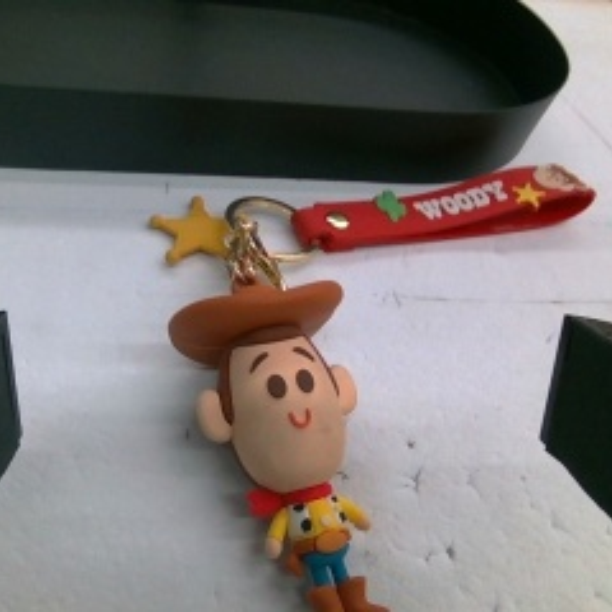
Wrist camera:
estimated width of the red rubber strap (millimetres) ... 18
farther from camera (the cowboy keychain vs the yellow star charm located at (200, 230)) ... yellow star charm
